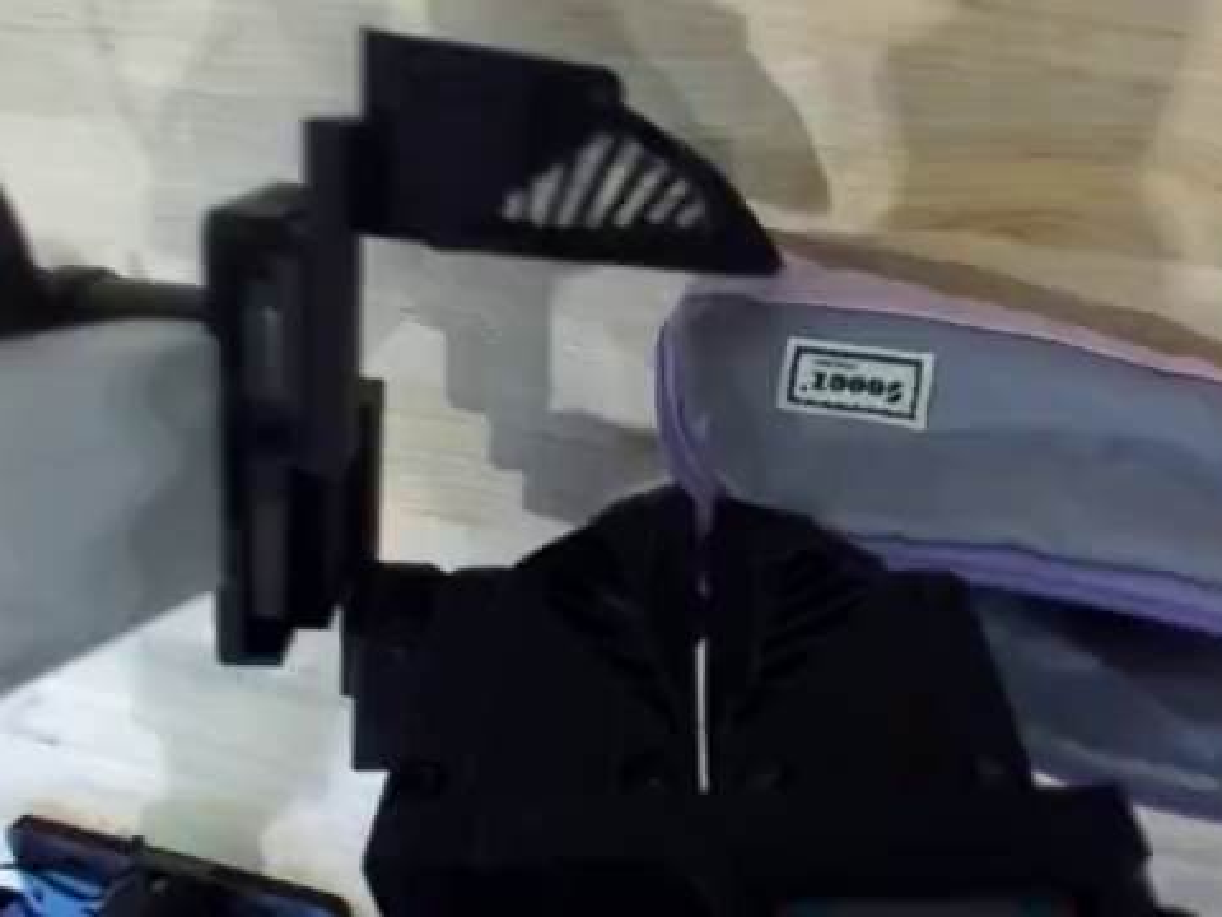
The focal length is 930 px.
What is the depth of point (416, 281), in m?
0.324
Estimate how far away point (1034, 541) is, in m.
0.223
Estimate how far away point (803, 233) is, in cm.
28.9
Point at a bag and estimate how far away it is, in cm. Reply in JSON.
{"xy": [1197, 523], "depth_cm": 21.6}
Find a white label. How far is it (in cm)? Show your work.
Pixel: (864, 383)
Opposite edges: (783, 370), (929, 392)
Size in the image = √((929 − 783)² + (392 − 370)²) = 148 px
True size ≈ 3.8 cm
Depth = focal length × true size ÷ size in the image = 930 × 3.8 ÷ 148 = 23.9 cm
